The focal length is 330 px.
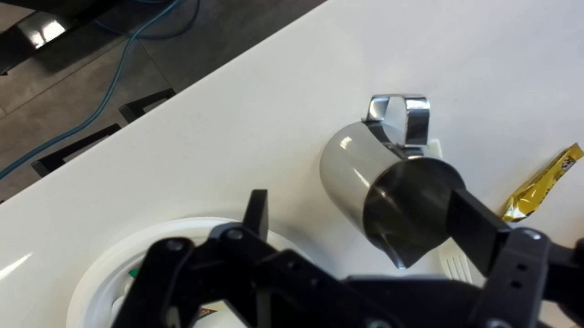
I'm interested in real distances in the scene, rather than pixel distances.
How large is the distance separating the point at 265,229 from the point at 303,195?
0.15 metres

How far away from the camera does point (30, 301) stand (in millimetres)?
286

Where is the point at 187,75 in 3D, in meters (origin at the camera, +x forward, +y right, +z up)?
(1.095, -0.349, 0.295)

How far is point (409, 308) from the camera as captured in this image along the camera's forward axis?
85mm

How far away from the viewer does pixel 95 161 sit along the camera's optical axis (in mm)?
262

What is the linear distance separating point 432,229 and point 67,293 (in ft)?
0.99

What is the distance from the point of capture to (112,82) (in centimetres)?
107.0

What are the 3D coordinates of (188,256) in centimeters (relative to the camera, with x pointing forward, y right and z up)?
(10.2, -3.2, -2.8)

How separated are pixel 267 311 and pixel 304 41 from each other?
8.45 inches

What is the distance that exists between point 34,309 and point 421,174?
334 millimetres

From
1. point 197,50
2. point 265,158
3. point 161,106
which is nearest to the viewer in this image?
point 161,106

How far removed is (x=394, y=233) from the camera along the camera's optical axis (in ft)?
0.64

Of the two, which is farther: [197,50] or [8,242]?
[197,50]

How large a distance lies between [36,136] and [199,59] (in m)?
0.59

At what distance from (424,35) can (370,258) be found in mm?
206

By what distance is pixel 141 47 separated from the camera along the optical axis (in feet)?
3.46

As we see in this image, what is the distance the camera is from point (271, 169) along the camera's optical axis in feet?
0.94

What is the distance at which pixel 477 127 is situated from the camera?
0.979ft

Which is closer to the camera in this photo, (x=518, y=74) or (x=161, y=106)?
(x=161, y=106)

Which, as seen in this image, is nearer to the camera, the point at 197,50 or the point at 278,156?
the point at 278,156

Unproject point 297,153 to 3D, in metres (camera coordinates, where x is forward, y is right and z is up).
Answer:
(0.285, 0.003, 0.010)

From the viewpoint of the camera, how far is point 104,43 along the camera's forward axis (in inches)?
40.95

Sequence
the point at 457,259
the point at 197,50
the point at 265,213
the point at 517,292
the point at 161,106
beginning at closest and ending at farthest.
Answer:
the point at 517,292
the point at 265,213
the point at 161,106
the point at 457,259
the point at 197,50
